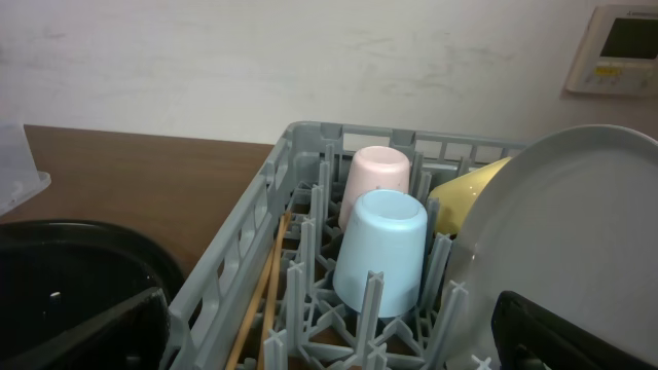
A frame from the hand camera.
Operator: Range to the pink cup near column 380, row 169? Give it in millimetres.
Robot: It's about 321 millimetres away.
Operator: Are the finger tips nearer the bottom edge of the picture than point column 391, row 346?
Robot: No.
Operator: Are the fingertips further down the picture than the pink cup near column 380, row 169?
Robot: Yes.
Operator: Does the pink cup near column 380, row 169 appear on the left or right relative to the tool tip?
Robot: Easy: right.
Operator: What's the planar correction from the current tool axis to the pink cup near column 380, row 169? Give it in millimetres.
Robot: Go 51 millimetres right and 49 millimetres down.
